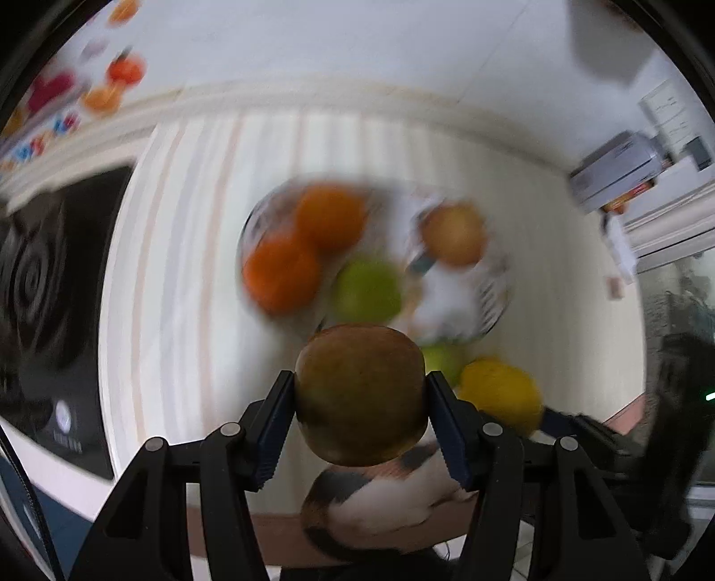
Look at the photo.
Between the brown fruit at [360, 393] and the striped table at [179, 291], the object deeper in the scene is the striped table.
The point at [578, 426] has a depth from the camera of 13.8 centimeters.
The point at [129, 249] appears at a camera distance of 22.8 centimeters.
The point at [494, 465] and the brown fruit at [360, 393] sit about 4.9 centimeters from each other.
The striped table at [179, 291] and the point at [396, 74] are 35.6 centimeters apart.
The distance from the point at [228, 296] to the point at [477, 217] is 25.1 centimeters.
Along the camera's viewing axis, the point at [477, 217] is 23.5 centimeters out.
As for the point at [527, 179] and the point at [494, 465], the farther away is the point at [527, 179].
